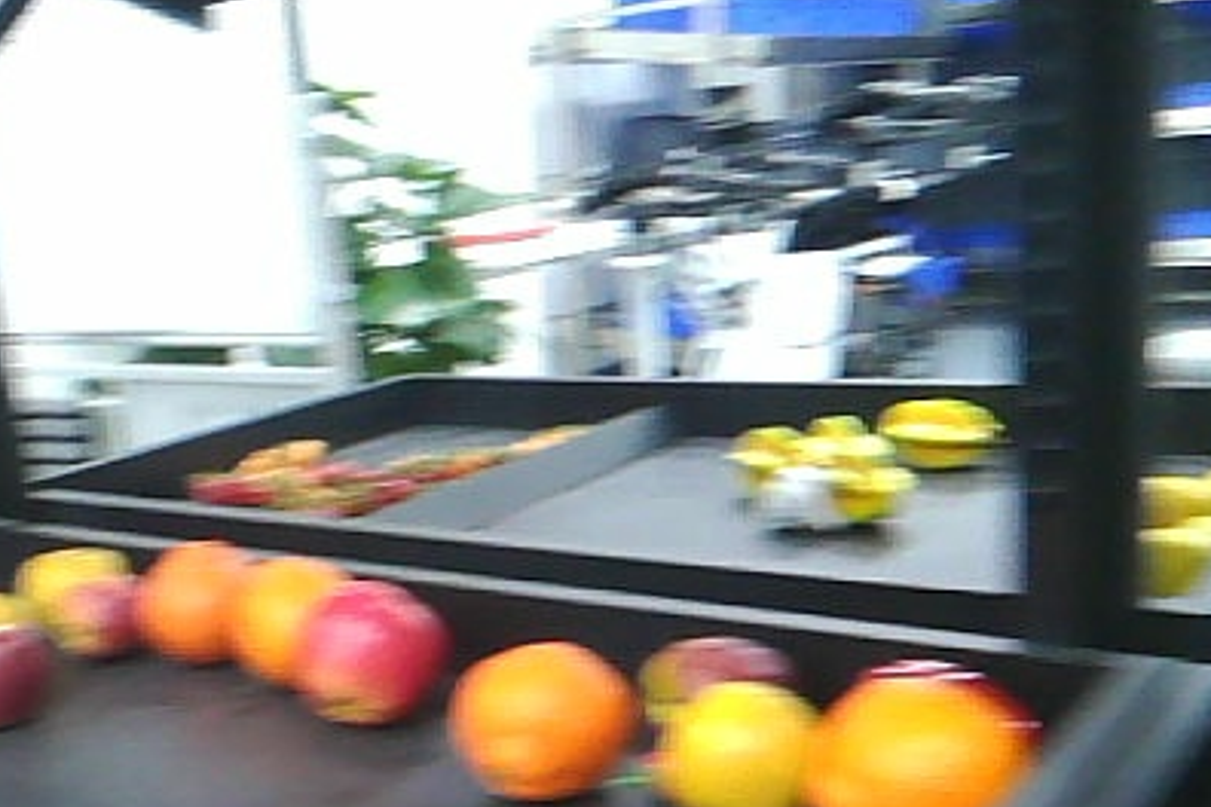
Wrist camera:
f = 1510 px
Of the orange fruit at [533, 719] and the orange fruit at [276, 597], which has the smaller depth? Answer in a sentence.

Weighing the orange fruit at [533, 719] against the orange fruit at [276, 597] for camera distance, the nearer is the orange fruit at [533, 719].

